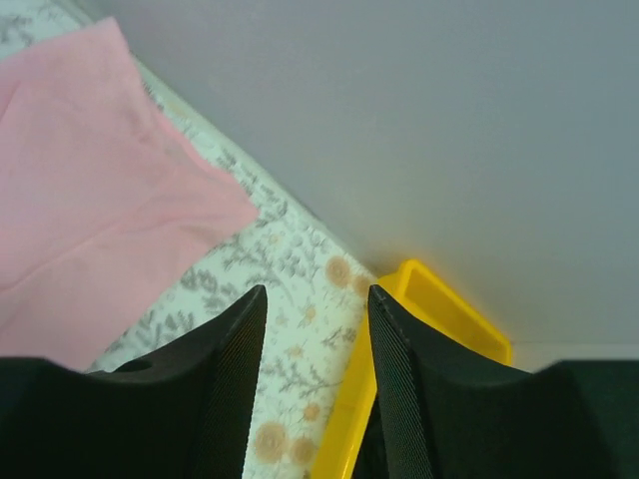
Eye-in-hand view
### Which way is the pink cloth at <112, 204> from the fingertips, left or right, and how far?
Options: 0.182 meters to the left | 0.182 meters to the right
0.182 meters to the left

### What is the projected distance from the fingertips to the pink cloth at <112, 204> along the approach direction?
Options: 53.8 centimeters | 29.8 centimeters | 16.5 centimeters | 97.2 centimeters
16.5 centimeters

